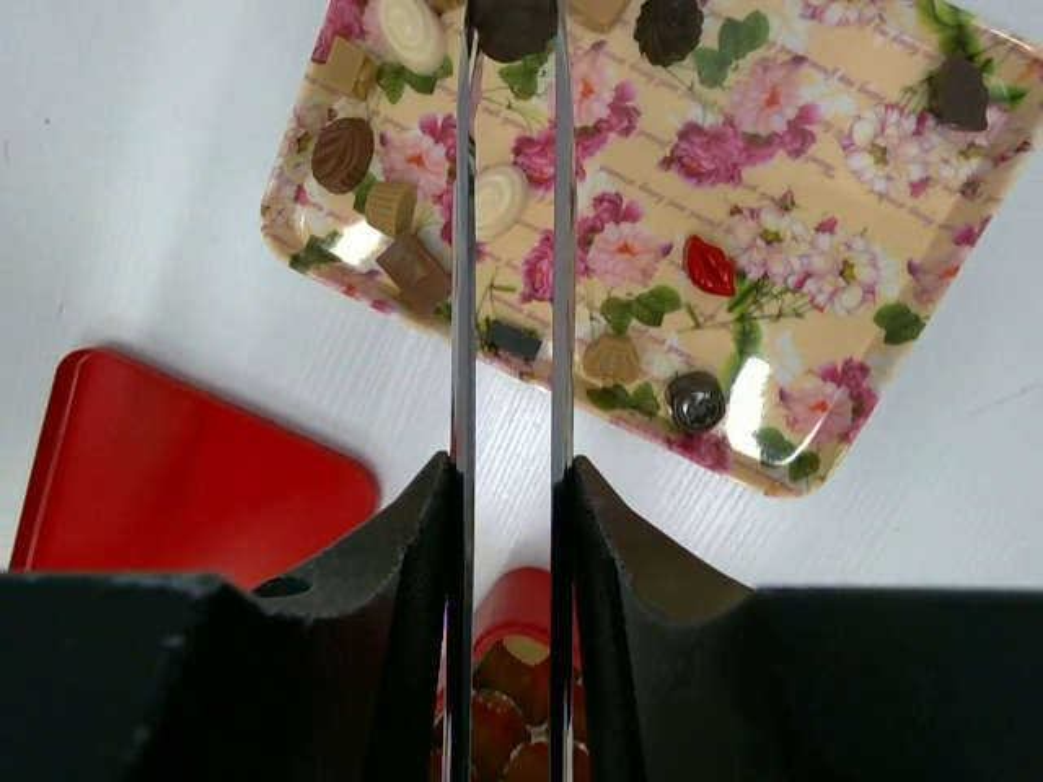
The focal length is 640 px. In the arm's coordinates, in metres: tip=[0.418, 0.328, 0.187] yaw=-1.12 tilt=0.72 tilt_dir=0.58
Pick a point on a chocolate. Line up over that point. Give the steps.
Chocolate: at (343, 155)
Where the gripper would land: (559, 374)
Error right in the picture ≈ -0.099 m
Error up in the picture ≈ 0.101 m
Picture right, in the arm's axes = (cos(yaw), sin(yaw)) = (cos(-1.12), sin(-1.12)) = (0.436, -0.900)
Picture up, in the arm's axes = (-sin(yaw), cos(yaw)) = (0.900, 0.436)
Move = error right × picture right + error up × picture up = -0.099 × (0.436, -0.900) + 0.101 × (0.900, 0.436) = (0.048, 0.133) m
Goal = tip + move = (0.418, 0.328) + (0.048, 0.133) = (0.466, 0.461) m
Distance to move = √(0.048² + 0.133²) = 0.141 m
Lined up to begin with (within 0.02 m)? 0.141 ≥ 0.02, so no
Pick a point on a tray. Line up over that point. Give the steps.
Tray: at (787, 145)
Where the gripper would land: (559, 374)
Error right in the picture ≈ 0.100 m
Error up in the picture ≈ 0.104 m
Picture right, in the arm's axes = (cos(yaw), sin(yaw)) = (cos(-1.12), sin(-1.12)) = (0.436, -0.900)
Picture up, in the arm's axes = (-sin(yaw), cos(yaw)) = (0.900, 0.436)
Move = error right × picture right + error up × picture up = 0.100 × (0.436, -0.900) + 0.104 × (0.900, 0.436) = (0.137, -0.045) m
Goal = tip + move = (0.418, 0.328) + (0.137, -0.045) = (0.555, 0.283) m
Distance to move = √(0.137² + (-0.045)²) = 0.144 m
Lined up to begin with (within 0.02 m)? 0.144 ≥ 0.02, so no
